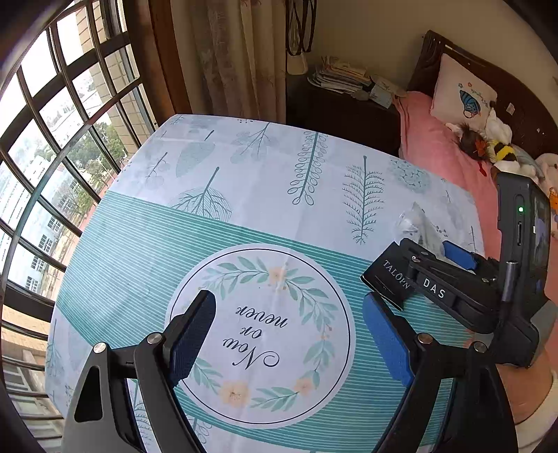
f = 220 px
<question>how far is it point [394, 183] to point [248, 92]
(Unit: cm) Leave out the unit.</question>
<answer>68.6</answer>
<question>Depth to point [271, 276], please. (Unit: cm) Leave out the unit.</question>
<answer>22.2</answer>
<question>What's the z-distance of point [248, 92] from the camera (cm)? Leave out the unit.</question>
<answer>67.2</answer>
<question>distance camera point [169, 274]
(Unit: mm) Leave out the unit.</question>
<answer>216</answer>
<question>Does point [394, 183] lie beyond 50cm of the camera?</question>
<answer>no</answer>
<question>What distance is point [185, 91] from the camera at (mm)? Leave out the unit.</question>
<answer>551</answer>
